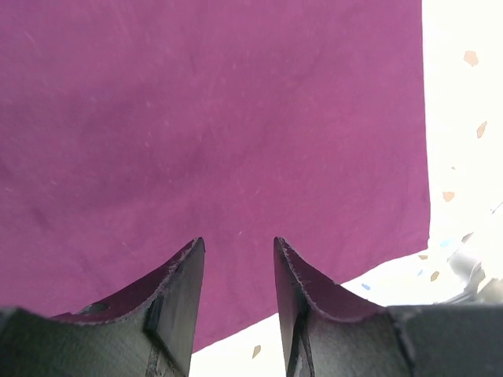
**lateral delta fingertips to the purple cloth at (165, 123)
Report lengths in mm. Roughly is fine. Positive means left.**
50

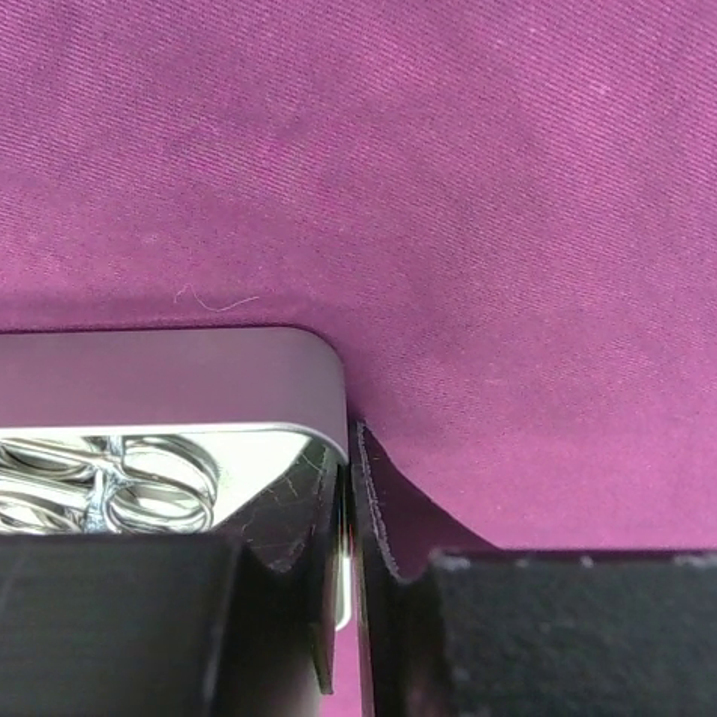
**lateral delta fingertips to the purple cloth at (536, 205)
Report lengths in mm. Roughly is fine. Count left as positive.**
-36

